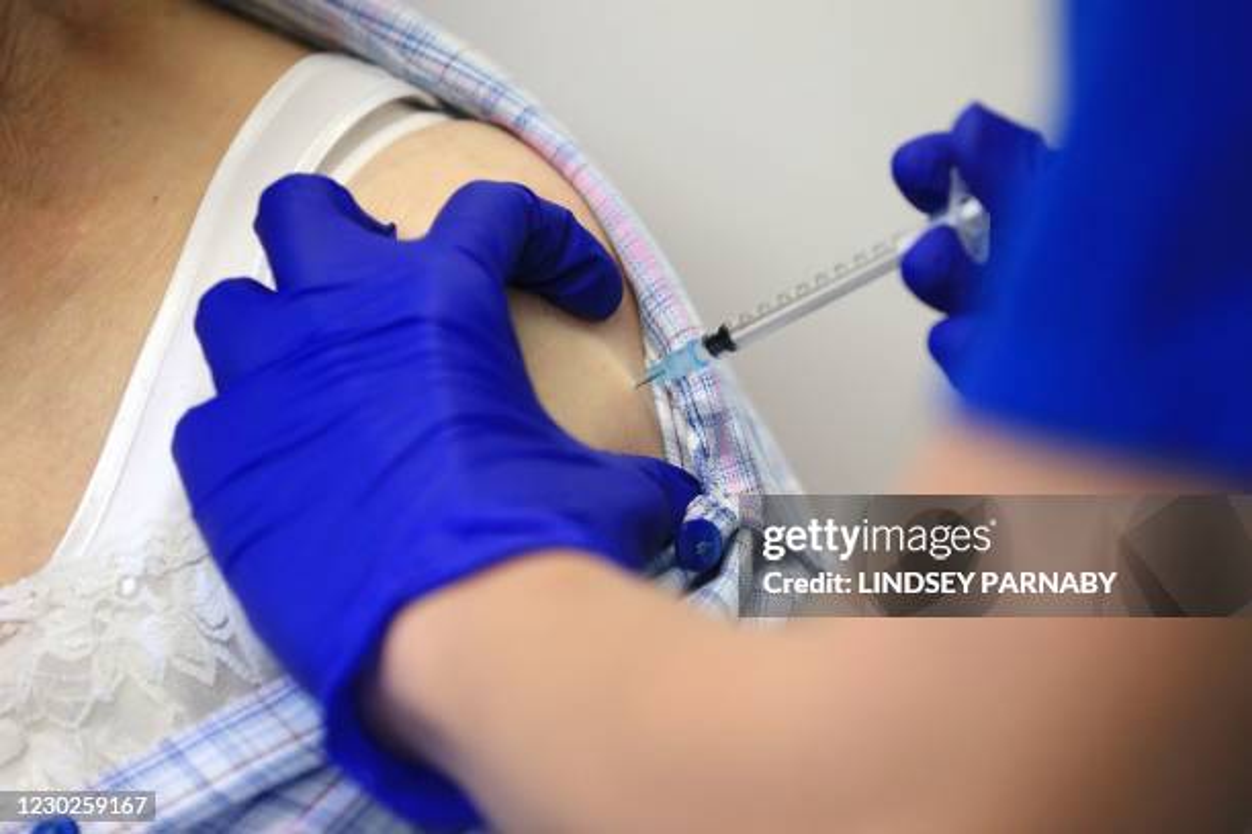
Q1. Any idea how far the syringe at (823, 291) is from the blue nitrile glove at (395, 434)? (in millimeters)
A1. 140 mm

Q2. I want to know how far the blue nitrile glove at (395, 434) is from the camera. (in millimeters)
A2. 399 mm

Q3. How far into the scene is the syringe, counting from the camera? (in millimeters)
A3. 473 mm

Q4. closest to cam between the point at (1203, 64) and the point at (487, 90)?
A4. the point at (1203, 64)

Q5. Report the depth value at the point at (937, 289). (in millimeters)
A5. 452 mm

Q6. How much distance lies between the point at (487, 90) and the point at (17, 624), point to point? (in millimeters)
A6. 224 mm

Q7. does the point at (17, 624) sit further than 900 mm away from the lens
A7. no

Q8. I want to know how far the point at (937, 289) is from the point at (1203, 64). (in millimeters)
A8. 138 mm

